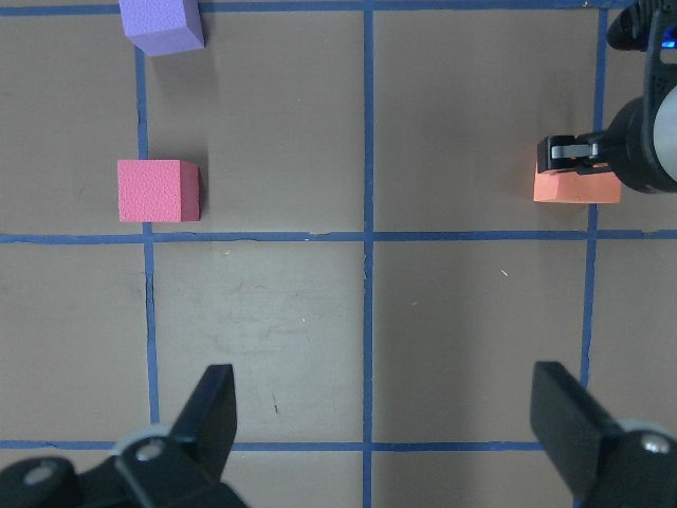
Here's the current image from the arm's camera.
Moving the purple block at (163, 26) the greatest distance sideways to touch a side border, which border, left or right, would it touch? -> right
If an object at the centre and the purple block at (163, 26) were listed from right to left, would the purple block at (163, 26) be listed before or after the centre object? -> after
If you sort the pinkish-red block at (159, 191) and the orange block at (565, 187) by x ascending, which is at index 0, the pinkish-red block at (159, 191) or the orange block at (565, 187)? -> the pinkish-red block
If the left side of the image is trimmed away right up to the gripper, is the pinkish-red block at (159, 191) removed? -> yes
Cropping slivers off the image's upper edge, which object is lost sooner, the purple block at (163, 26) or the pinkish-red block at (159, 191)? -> the purple block
